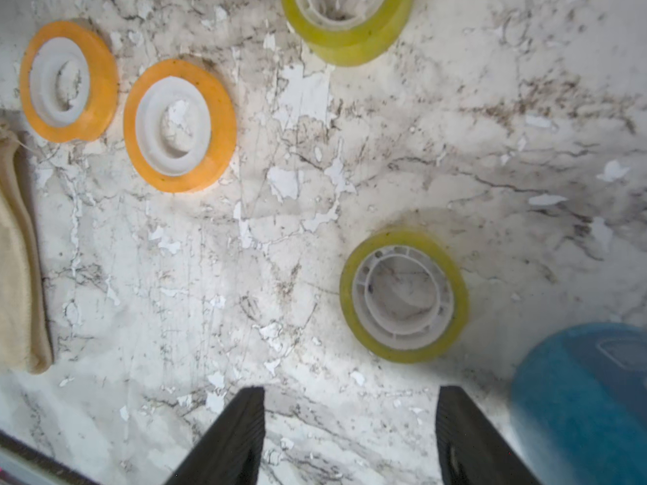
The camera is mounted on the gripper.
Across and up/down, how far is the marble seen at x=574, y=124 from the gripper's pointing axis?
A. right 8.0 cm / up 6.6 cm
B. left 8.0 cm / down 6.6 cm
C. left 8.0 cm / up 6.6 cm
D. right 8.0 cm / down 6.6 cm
A.

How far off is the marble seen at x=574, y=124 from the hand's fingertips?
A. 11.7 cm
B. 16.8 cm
A.

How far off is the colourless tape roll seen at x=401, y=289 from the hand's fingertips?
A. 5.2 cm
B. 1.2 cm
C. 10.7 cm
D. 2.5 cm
A.

